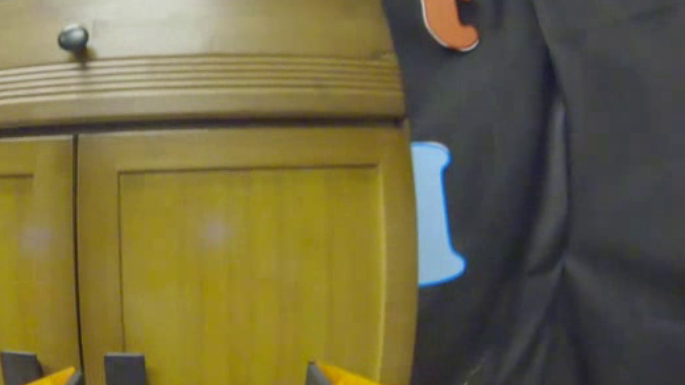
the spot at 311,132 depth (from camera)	34 centimeters
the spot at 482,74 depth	112 centimeters
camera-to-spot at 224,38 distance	33 centimeters
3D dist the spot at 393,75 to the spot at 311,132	11 centimeters
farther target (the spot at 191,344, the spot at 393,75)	The spot at 393,75
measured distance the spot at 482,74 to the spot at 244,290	105 centimeters
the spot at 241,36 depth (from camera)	34 centimeters
